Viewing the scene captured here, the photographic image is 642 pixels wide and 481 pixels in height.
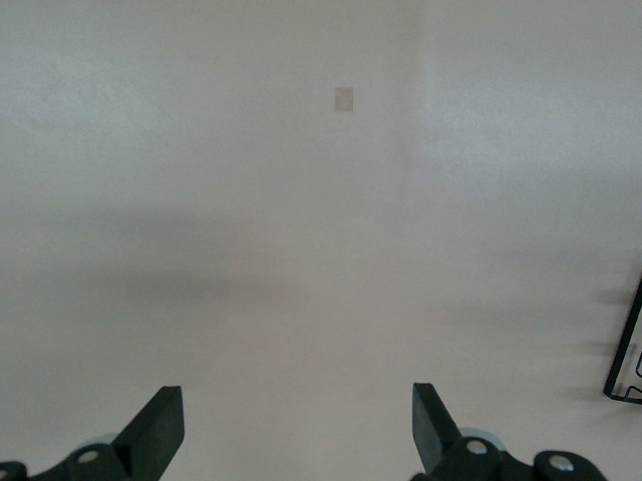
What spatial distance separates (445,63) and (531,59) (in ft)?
0.353

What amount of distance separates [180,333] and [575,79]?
24.68 inches

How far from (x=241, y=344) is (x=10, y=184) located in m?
0.373

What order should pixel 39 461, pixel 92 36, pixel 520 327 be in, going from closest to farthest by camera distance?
pixel 92 36 → pixel 520 327 → pixel 39 461

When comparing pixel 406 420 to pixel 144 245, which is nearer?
pixel 144 245

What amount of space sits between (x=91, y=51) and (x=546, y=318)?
70.3 centimetres

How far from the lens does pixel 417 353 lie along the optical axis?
1.847 feet

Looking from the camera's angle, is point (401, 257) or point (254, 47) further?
point (401, 257)

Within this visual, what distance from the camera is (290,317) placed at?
55.0 centimetres

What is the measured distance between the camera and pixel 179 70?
48.4 centimetres

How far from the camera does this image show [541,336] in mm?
560

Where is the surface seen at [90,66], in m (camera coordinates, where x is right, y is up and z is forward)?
(-0.292, 0.223, 0.482)

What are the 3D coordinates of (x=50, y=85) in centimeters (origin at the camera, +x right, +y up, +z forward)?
(-34.5, 20.1, 48.6)

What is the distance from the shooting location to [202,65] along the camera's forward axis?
0.483 m

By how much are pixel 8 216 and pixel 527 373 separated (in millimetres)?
762

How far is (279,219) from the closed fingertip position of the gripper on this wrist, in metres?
0.374

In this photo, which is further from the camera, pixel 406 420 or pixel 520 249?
pixel 406 420

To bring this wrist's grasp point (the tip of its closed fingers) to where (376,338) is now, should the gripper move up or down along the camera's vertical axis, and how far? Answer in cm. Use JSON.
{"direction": "down", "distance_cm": 7.2}

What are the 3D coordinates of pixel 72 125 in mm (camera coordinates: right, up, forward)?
(-323, 153, 496)

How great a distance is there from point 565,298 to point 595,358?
10.9 cm

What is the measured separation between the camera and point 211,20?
472mm

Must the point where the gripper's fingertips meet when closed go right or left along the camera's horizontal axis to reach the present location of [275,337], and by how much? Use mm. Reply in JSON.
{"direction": "left", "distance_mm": 59}

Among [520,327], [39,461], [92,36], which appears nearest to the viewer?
[92,36]

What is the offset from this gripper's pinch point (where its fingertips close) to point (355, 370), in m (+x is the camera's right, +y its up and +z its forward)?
(0.056, -0.121, 0.403)

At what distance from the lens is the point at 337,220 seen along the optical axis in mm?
523

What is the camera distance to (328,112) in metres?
0.495

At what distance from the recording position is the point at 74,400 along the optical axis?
0.573m
